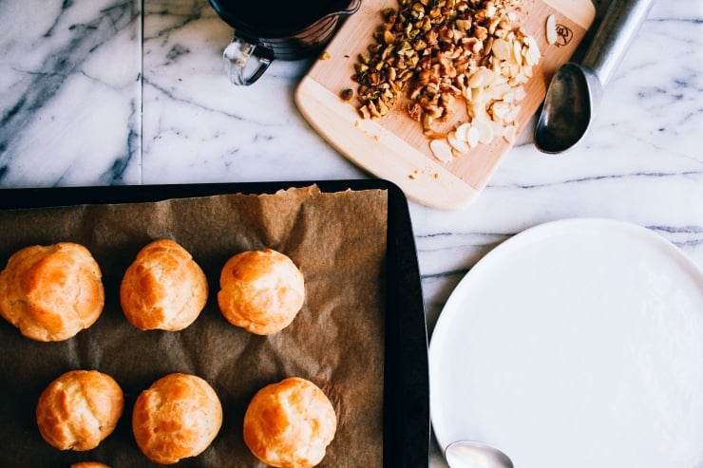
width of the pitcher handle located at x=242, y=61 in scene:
3.2 cm
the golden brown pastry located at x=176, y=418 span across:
6.5 cm
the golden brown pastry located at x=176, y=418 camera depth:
67.5 cm
